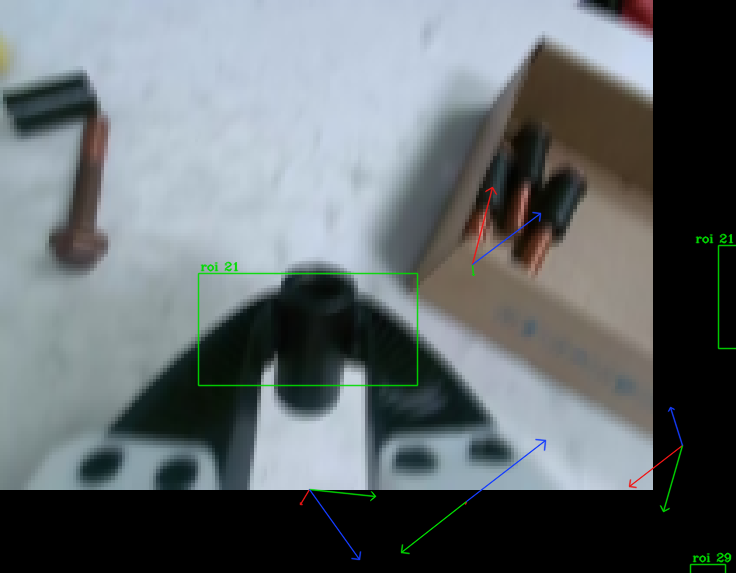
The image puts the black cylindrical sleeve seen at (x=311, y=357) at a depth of 12.4cm.
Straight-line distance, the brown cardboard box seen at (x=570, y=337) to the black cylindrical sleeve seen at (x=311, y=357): 10.8cm.
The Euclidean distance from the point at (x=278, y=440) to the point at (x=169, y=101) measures 17.8cm.
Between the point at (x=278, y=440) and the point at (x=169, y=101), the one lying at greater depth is the point at (x=169, y=101).
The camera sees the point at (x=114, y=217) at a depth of 20.8cm.
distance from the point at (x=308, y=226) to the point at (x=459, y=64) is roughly 16.6cm
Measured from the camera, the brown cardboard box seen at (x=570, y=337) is 17.4cm away.
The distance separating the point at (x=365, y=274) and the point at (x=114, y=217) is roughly 11.7cm.
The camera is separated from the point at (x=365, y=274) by 21.6cm.
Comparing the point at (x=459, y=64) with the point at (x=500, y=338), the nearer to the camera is the point at (x=500, y=338).
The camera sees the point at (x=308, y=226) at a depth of 22.4cm.
